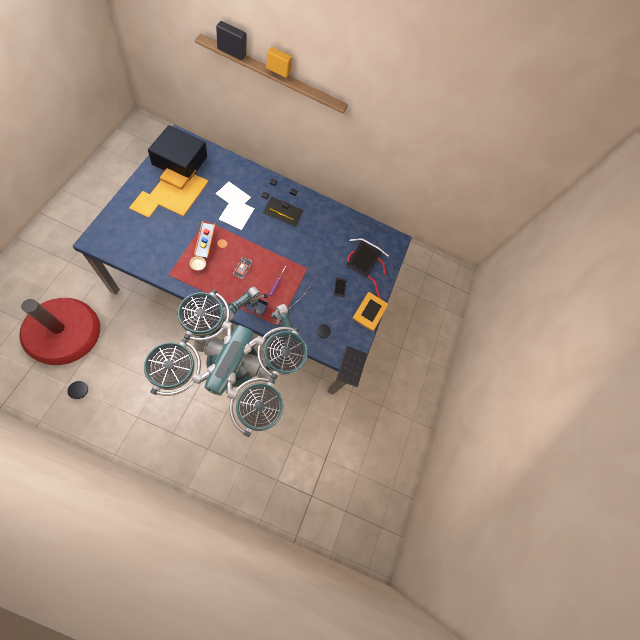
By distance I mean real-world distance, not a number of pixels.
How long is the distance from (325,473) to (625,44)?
3387 millimetres

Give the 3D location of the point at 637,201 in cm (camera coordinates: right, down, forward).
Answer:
(180.3, -67.3, 219.7)

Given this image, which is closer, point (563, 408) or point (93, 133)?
point (563, 408)

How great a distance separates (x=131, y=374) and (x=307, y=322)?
153.6 centimetres

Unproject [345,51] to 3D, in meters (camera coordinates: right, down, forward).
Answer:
(0.183, -1.932, 2.784)

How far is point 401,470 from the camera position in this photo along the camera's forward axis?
3259 mm

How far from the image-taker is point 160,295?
3401mm

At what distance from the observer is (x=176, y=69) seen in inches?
137.23

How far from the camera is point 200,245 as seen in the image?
8.904ft

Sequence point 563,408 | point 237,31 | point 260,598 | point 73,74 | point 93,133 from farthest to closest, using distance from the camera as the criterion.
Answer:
point 93,133 → point 73,74 → point 237,31 → point 563,408 → point 260,598

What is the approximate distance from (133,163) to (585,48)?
374.0cm

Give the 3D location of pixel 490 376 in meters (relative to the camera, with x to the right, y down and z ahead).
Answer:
(1.274, 0.422, 2.892)

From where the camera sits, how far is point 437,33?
2.470 m

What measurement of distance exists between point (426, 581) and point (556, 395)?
1.472 m

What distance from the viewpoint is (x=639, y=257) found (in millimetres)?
1993

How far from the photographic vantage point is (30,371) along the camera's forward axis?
9.798ft

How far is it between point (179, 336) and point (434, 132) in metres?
2.666

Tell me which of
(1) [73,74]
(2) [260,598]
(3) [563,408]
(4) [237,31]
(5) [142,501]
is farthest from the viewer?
(1) [73,74]

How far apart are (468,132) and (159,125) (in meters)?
3.086

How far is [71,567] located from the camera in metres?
0.795

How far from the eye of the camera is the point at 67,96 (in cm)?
320.3

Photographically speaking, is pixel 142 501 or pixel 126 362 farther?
pixel 126 362

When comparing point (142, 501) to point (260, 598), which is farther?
point (142, 501)
